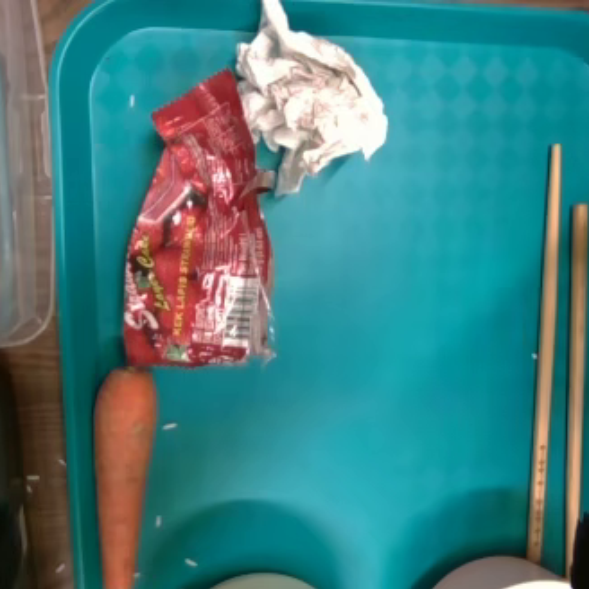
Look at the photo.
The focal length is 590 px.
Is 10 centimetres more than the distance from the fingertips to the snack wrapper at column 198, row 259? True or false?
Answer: false
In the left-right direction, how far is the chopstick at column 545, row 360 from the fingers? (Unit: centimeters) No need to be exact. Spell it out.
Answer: fourteen centimetres to the right
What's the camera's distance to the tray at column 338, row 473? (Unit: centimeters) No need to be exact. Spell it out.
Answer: thirty-three centimetres
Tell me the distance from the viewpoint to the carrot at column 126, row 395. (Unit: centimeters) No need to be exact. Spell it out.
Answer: twenty-eight centimetres
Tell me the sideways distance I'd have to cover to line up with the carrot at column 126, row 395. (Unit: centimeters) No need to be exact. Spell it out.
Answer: eight centimetres to the left
